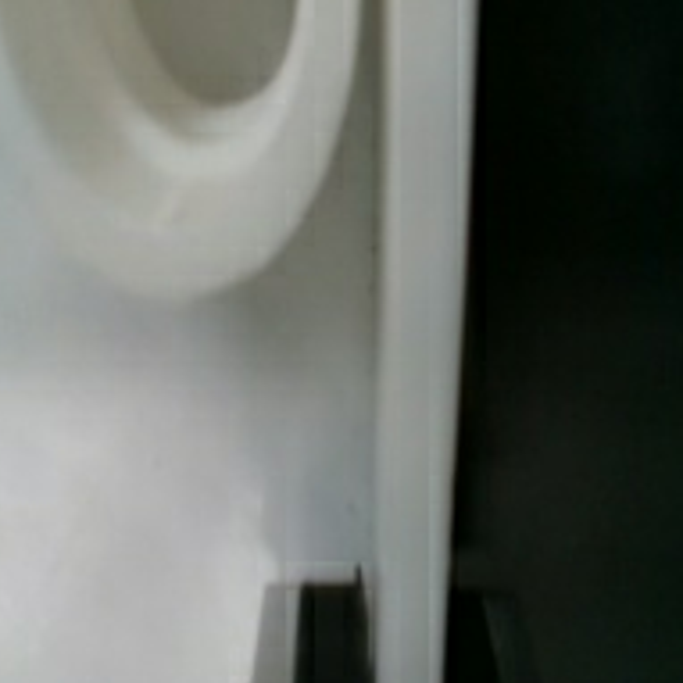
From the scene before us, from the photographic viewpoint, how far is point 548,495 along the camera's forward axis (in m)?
0.103

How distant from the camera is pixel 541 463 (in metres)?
0.101

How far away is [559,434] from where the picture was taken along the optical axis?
0.100 metres

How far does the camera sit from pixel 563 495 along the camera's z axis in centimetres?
10.2
